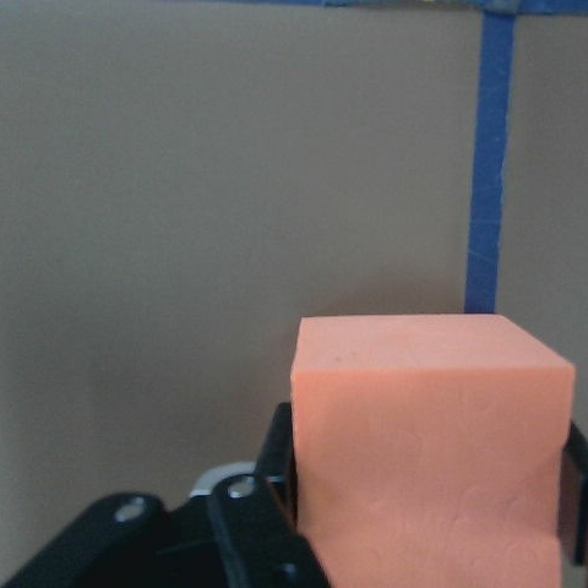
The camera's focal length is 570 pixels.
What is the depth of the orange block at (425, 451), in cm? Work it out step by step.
Physical span: about 5.8 cm
Edge pixels: (295, 451), (560, 451)
Apparent span = 560 - 295 = 265 px
Distance = focal length * physical span / apparent span = 570 * 5.8 / 265 = 12.5 cm
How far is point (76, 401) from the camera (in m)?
0.17
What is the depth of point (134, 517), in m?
0.10
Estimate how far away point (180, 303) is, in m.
0.17
